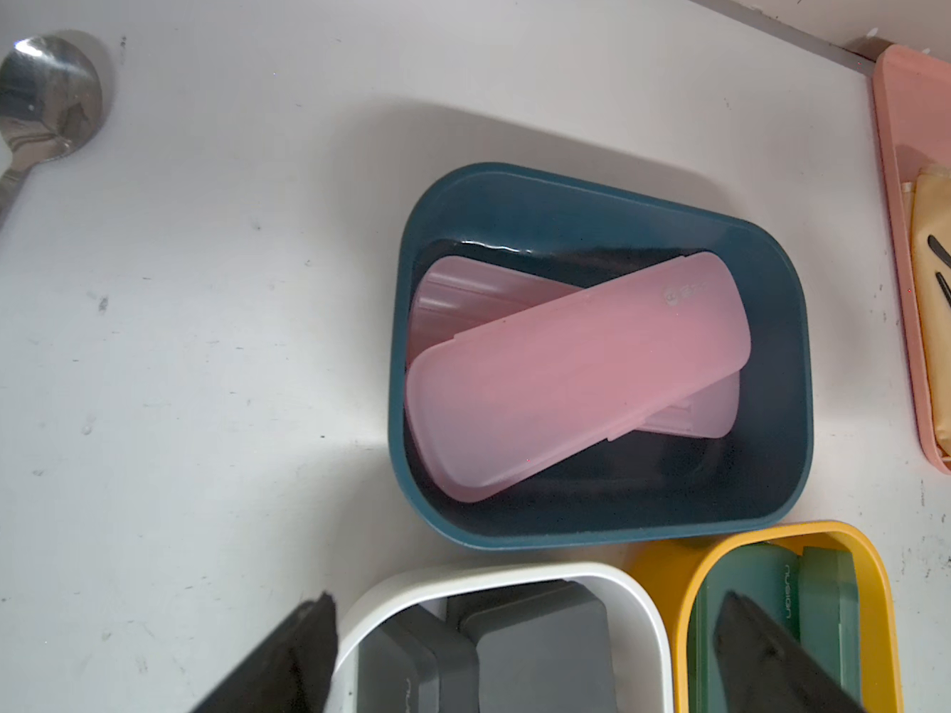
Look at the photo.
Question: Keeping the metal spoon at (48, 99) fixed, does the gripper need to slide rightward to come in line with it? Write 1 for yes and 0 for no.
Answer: 0

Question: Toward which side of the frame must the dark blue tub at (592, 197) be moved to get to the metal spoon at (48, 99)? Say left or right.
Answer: left

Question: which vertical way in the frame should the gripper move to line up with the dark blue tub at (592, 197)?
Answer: up

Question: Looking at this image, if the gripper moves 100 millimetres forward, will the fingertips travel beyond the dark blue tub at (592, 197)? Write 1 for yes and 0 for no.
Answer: 0

